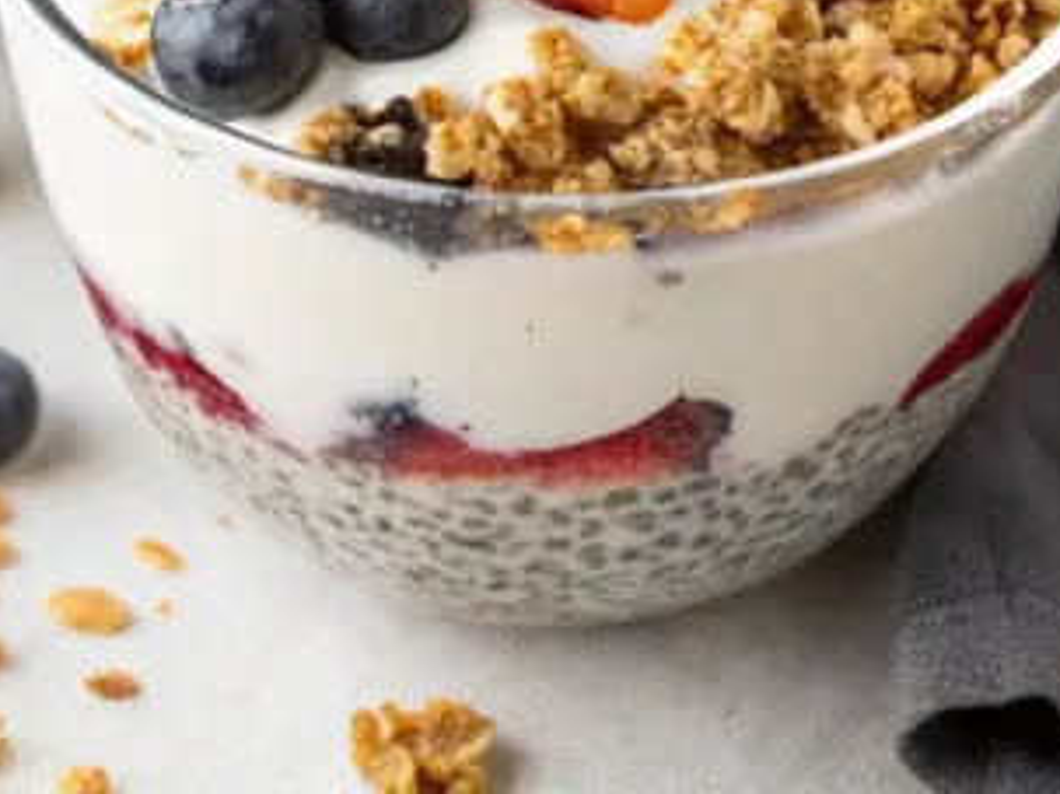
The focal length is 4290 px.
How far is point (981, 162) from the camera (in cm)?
43.3
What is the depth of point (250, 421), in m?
0.452
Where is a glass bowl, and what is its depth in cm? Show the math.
Position in the image: (505, 334)
Opposite edges: (54, 208), (1051, 229)
Apparent span = sqrt((1051 - 54)**2 + (229 - 208)**2) = 997 px
Actual span ~ 10.2 cm
Depth = focal length * actual span / apparent span = 4290 * 10.2 / 997 = 43.9 cm
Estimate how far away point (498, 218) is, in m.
0.420
